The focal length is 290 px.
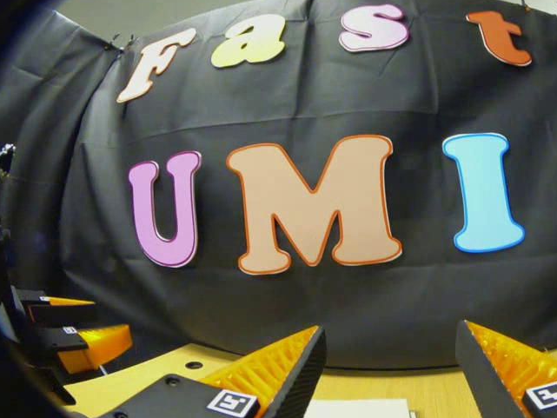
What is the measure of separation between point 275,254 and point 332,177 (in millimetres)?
224

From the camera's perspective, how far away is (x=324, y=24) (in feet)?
2.04

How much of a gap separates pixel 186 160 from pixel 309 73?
15.64 inches

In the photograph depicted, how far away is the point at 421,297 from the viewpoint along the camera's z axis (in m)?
0.50

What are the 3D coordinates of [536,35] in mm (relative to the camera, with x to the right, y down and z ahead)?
(640, -596, 378)

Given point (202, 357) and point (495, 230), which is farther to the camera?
point (202, 357)

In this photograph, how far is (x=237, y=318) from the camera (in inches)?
26.63

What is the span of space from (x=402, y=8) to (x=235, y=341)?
114.3 cm

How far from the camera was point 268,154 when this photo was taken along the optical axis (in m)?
0.62

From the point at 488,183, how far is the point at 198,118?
0.76 m

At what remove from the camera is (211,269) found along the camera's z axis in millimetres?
684

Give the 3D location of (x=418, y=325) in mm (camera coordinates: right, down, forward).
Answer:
(277, 290, 493)

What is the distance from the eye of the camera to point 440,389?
1.321ft

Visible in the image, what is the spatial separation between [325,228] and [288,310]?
0.24 m

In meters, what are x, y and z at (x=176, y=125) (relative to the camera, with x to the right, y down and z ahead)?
(-0.321, -0.264, 0.758)

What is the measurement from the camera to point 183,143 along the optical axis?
72.5 cm

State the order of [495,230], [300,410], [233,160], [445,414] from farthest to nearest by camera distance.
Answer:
[233,160], [495,230], [445,414], [300,410]

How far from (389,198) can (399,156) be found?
0.341 feet

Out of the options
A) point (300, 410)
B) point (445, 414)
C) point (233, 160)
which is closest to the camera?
point (300, 410)

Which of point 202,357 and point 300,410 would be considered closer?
point 300,410

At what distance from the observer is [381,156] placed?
1.775ft

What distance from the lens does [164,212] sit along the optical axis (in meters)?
0.74

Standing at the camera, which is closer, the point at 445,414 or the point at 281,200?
the point at 445,414
